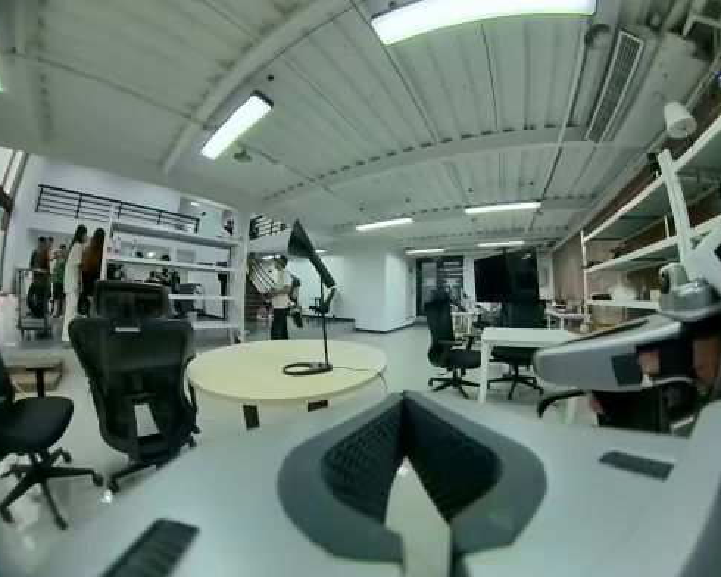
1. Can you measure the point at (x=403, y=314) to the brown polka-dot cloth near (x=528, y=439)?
I don't see the brown polka-dot cloth anywhere in the frame.
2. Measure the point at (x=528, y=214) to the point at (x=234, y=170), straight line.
That's roughly 5.64 m.
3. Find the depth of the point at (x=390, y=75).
The camera is 1.46 m from the point at (x=390, y=75).
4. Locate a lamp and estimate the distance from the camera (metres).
(x=311, y=250), 0.97 m
